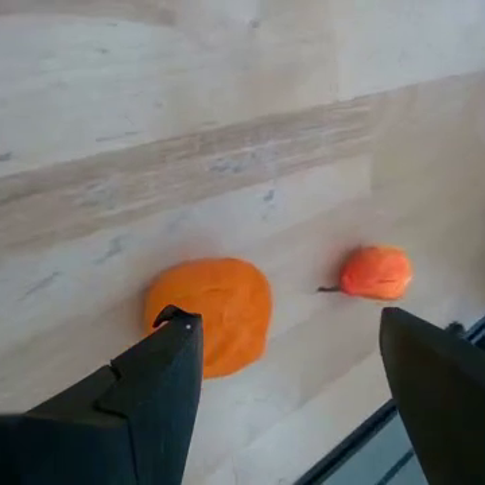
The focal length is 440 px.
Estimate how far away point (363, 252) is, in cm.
20.8
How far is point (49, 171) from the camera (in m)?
0.120
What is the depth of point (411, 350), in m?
0.088
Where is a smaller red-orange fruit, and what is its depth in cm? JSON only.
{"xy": [376, 271], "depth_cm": 20.1}
